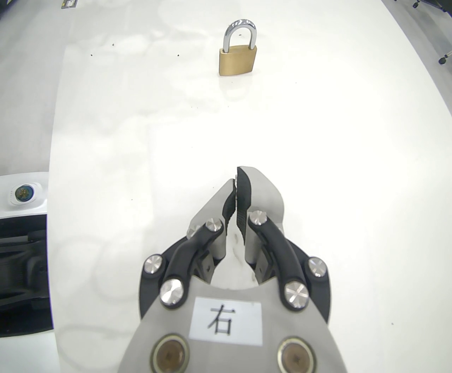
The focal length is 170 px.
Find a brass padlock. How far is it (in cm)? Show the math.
Location: (236, 58)
Edges: (237, 20), (237, 74)
Span in pixels = 74 - 20 = 54 px
Physical span: about 5.8 cm
Depth = focal length * physical span / span in pixels = 170 * 5.8 / 54 = 18.3 cm
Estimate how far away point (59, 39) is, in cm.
21.9
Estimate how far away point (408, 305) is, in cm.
16.7
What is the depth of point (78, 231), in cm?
15.9
